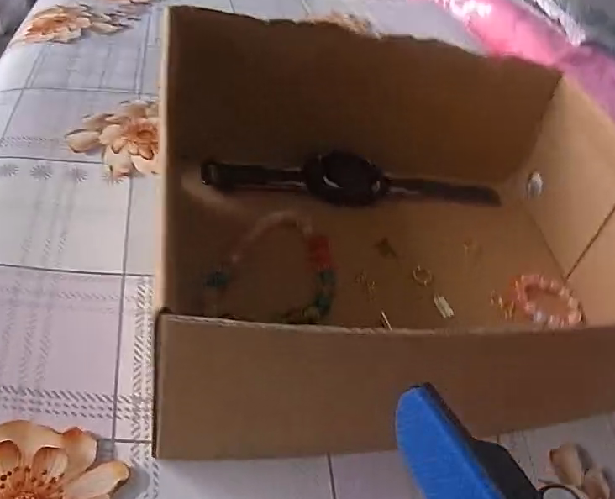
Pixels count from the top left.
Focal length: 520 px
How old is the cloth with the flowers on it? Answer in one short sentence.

I can't tell how old the cloth is from a photo.

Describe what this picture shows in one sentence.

An open cardboard box holds a black watch, beaded bracelets and a few small gold-coloured pieces, with a blue-tipped gripper finger in front of it.

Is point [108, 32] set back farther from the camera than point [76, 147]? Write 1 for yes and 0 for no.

1

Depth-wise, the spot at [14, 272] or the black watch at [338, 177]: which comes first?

Should be the spot at [14, 272].

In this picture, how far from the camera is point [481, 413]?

Estimated at 0.219 metres.

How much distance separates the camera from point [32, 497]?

Its depth is about 0.177 metres.

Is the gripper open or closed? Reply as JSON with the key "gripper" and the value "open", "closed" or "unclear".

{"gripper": "unclear"}

